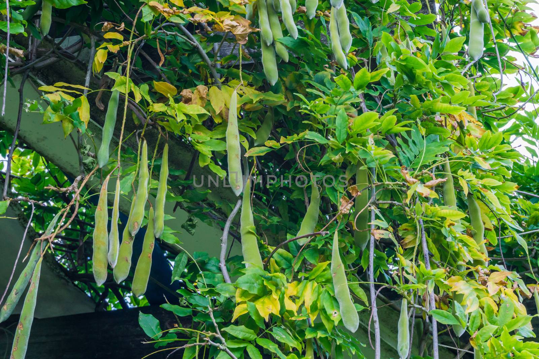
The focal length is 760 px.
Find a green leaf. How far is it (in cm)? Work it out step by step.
Pixel: (240, 332)
Opposite edges: (223, 328), (256, 336)
Apparent size = sqrt((256 - 223)^2 + (336 - 328)^2) = 34 px
Actual size ≈ 4.8 cm
Distance from the camera = focal length * actual size / apparent size = 760 * 4.8 / 34 = 107.3 cm
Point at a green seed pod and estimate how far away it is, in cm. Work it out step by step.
Pixel: (101, 237)
Opposite edges: (99, 285), (106, 177)
Apparent size = sqrt((106 - 99)^2 + (285 - 177)^2) = 108 px
Actual size ≈ 14.3 cm
Distance from the camera = focal length * actual size / apparent size = 760 * 14.3 / 108 = 100.6 cm
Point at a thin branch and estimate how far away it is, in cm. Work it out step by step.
Pixel: (225, 242)
Opposite edges: (225, 282), (239, 199)
Apparent size = sqrt((239 - 225)^2 + (282 - 199)^2) = 84 px
Actual size ≈ 13.0 cm
Distance from the camera = focal length * actual size / apparent size = 760 * 13.0 / 84 = 117.6 cm
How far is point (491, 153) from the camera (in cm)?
119.6
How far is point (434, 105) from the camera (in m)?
1.197
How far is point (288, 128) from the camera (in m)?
1.404
